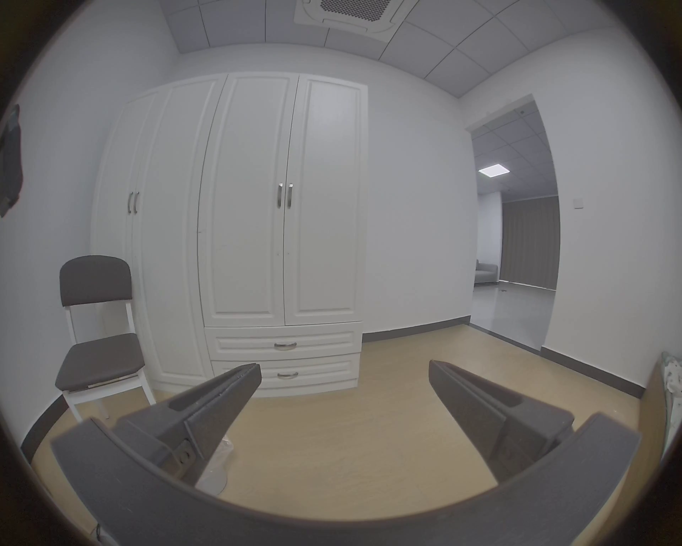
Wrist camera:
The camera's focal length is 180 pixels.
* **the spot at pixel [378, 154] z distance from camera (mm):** 1418
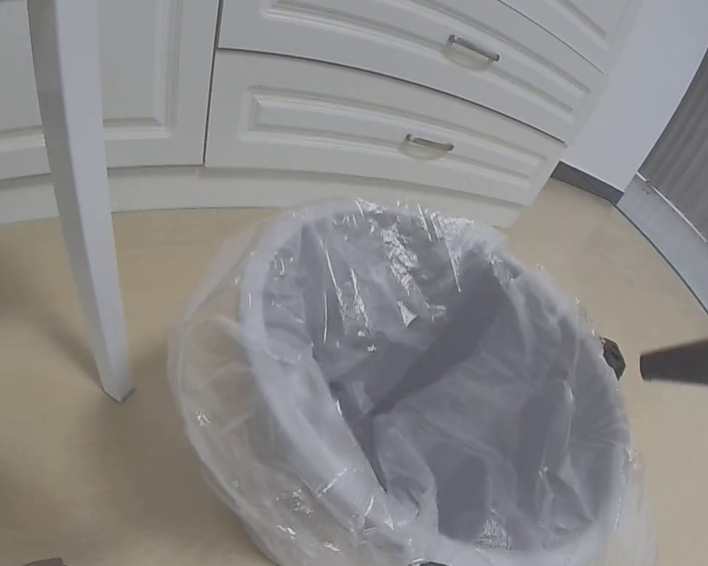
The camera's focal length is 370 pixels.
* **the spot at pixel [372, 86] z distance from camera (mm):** 605
